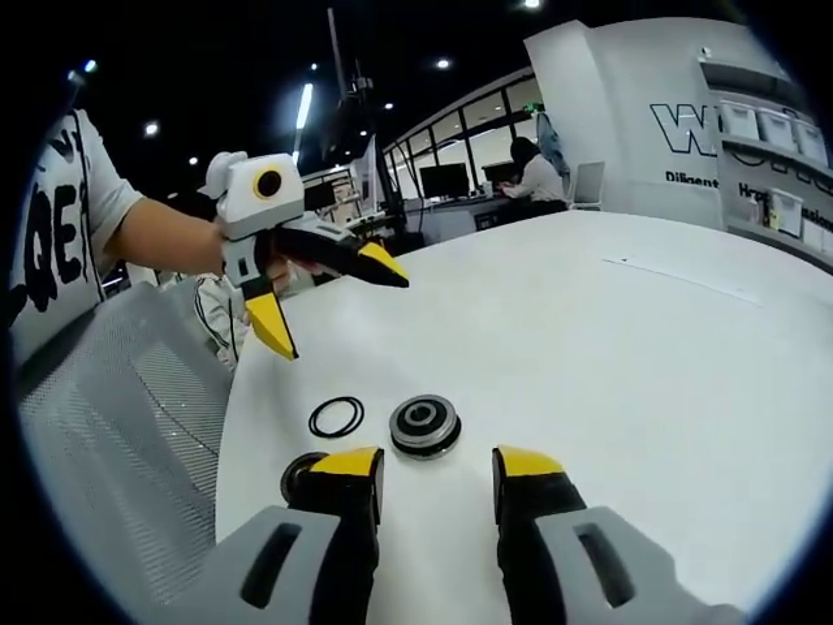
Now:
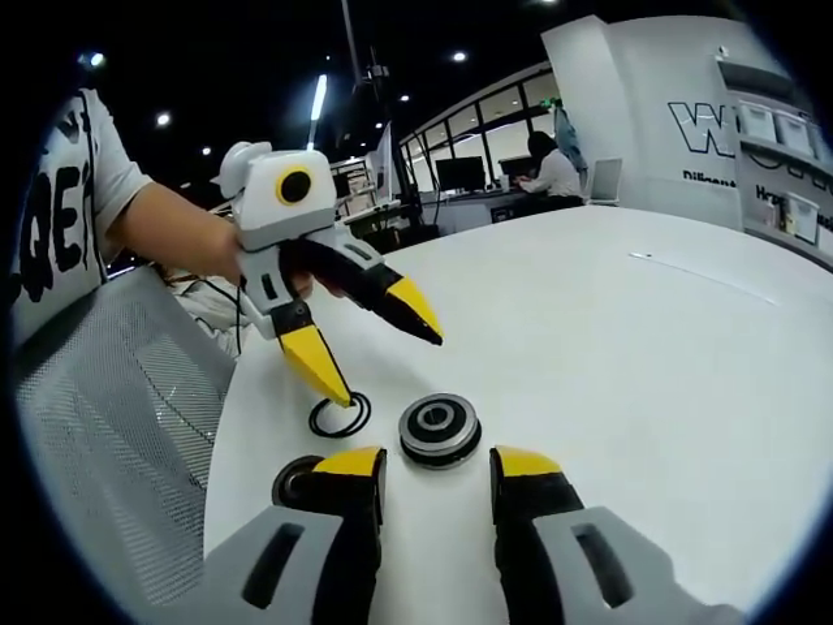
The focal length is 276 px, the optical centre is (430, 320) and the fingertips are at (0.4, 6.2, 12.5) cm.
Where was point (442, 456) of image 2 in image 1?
[427, 447]
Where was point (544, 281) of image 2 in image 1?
[524, 289]
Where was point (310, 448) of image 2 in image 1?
[310, 447]
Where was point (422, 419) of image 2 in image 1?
[409, 417]
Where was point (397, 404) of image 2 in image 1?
[386, 404]
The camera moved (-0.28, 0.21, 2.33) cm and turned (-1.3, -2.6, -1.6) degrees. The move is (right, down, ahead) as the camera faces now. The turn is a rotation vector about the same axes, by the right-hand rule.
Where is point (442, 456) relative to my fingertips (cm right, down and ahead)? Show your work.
Same point in image 1: (427, 447)
Lens distortion: too large to triangulate
Estimated depth ≈ 12.7 cm
Right of the camera ≈ 0.6 cm
Down from the camera ≈ 6.8 cm
Offset = (right, down, depth) − fingertips = (0.6, 6.8, 12.7) − (0.4, 6.2, 12.5) = (0.2, 0.6, 0.2) cm
Between the fingers? yes
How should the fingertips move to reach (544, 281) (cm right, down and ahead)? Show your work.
Same point in image 1: (524, 289)
Lens distortion: small
Corrected for the turn = (524, 289) rotated by (1.3, 2.6, 1.6) degrees = (539, 285)
Parallax in x = 539 − 544 = -5 px, too small to triangulate
Estimated depth ≈ 32.1 cm
Right of the camera ≈ 14.2 cm
Down from the camera ≈ -4.8 cm
Offset = (right, down, depth) − fingertips = (14.2, -4.8, 32.1) − (0.4, 6.2, 12.5) = (13.8, -11.0, 19.6) cm
Between the fingers? no
